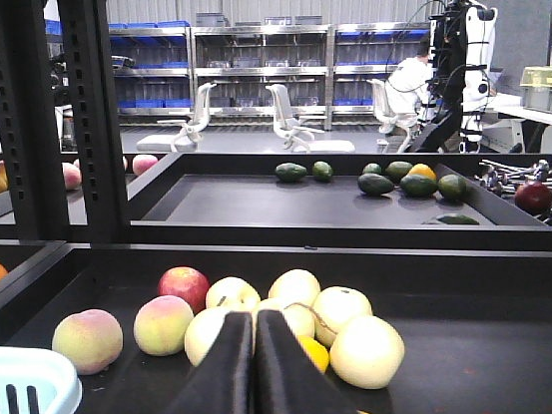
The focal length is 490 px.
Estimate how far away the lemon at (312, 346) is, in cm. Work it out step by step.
True size: about 4.1 cm
Edge pixels: (304, 335), (327, 365)
Apparent size = sqrt((327 - 304)^2 + (365 - 335)^2) = 38 px
Distance from the camera = focal length * true size / apparent size = 490 * 4.1 / 38 = 52.9 cm
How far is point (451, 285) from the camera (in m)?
0.774
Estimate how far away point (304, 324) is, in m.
0.598
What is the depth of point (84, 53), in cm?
74.4
